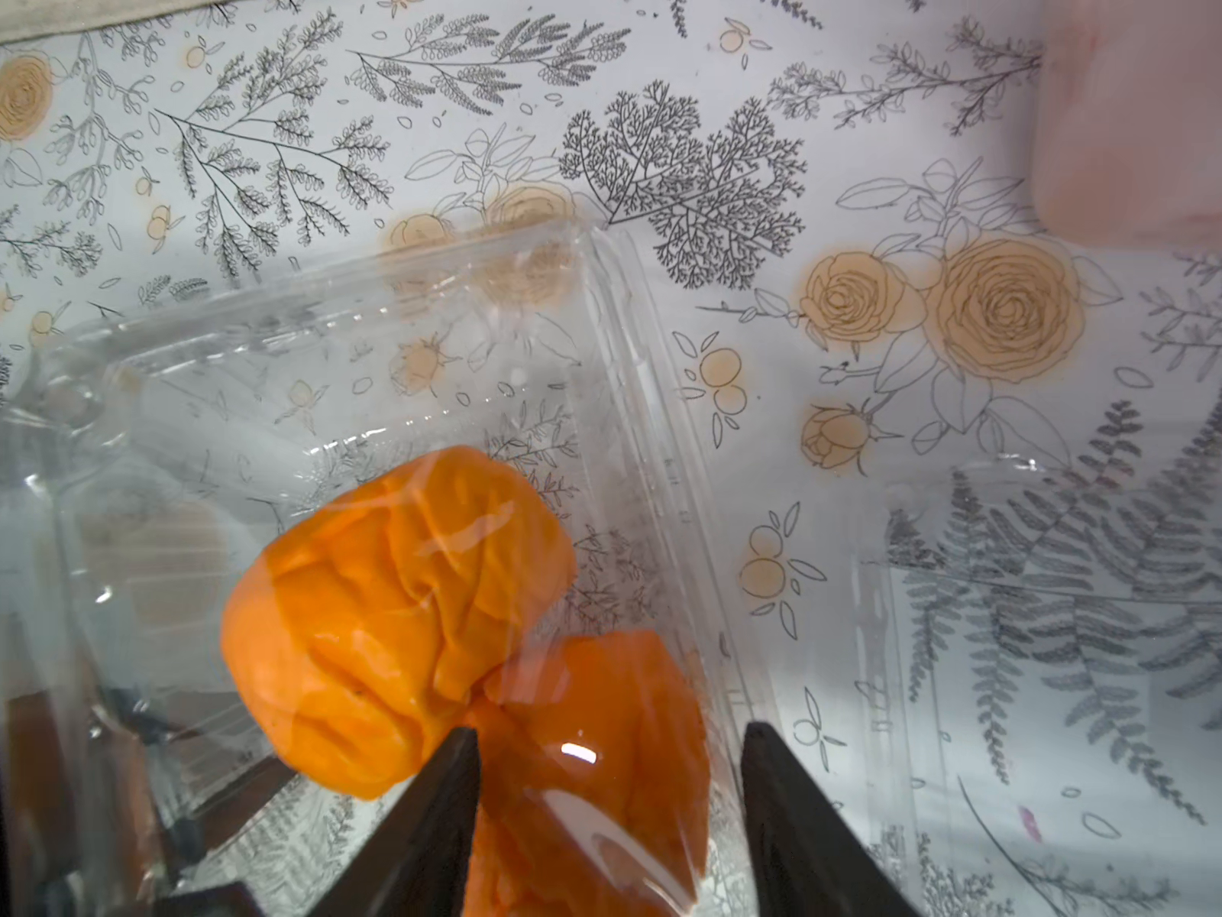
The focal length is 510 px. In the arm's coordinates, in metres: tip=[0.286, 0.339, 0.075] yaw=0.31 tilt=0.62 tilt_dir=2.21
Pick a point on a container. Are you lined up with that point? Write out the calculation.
Container: at (185, 428)
Where the gripper would land if it went straight down: (611, 743)
Gap right in the picture ~ -0.183 m
Gap up in the picture ~ 0.072 m
Picture right, in the arm's axes = (cos(yaw), sin(yaw)) = (cos(0.31), sin(0.31)) = (0.952, 0.305)
Picture up, in the arm's axes = (-sin(yaw), cos(yaw)) = (-0.305, 0.952)
Move = gap right * picture right + gap up * picture up = -0.183 * (0.952, 0.305) + 0.072 * (-0.305, 0.952) = (-0.196, 0.013) m
Target = tip + move = (0.286, 0.339) + (-0.196, 0.013) = (0.090, 0.352) m
Length of the move = sqrt((-0.196)**2 + 0.013**2) = 0.196 m
Lined up (within 0.02 m)? 0.196 >= 0.02, so no
